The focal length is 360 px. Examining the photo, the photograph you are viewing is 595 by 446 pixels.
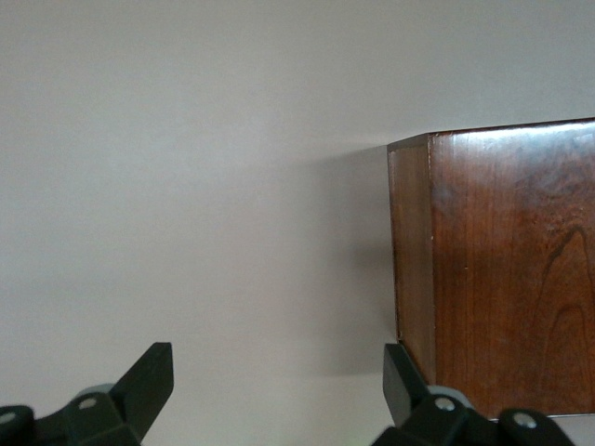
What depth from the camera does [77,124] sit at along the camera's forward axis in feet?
1.96

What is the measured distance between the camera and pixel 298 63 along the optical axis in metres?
0.57

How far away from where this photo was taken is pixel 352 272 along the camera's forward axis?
2.042 ft

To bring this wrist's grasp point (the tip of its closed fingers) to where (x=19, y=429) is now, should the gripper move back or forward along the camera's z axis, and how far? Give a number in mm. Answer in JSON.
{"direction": "back", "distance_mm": 65}

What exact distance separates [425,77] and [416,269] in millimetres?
313

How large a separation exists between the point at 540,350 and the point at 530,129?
25.1cm

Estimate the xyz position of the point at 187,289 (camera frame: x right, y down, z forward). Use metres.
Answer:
(-0.200, 0.110, 0.637)

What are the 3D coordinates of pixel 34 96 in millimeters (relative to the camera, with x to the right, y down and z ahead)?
(-440, -217, 592)

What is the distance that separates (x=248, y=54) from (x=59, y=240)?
1.505 ft

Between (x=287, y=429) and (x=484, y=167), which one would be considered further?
(x=287, y=429)

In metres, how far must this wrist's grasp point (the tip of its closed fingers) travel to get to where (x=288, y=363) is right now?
0.52

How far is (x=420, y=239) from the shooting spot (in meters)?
0.44

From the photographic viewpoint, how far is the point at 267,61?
0.57 meters

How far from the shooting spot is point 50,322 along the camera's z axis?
654 mm

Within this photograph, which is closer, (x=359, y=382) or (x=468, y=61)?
(x=468, y=61)

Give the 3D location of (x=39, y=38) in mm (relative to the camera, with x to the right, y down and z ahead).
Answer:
(-421, -305, 578)

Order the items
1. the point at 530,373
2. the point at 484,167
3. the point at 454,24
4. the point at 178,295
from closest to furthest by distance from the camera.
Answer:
the point at 484,167 < the point at 530,373 < the point at 454,24 < the point at 178,295

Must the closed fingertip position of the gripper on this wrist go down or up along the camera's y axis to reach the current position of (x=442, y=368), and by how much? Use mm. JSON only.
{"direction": "down", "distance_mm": 104}

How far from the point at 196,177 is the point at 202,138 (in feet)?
0.21

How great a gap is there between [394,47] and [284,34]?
0.571 ft

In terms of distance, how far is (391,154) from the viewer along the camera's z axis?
56.4 centimetres

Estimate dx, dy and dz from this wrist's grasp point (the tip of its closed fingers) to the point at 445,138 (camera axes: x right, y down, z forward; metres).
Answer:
(0.164, -0.155, 0.214)

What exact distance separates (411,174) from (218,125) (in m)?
0.32

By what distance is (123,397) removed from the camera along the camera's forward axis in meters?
0.12

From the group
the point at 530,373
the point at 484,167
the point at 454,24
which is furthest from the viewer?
the point at 454,24

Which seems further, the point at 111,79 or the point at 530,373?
the point at 111,79

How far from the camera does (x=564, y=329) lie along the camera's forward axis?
0.41m
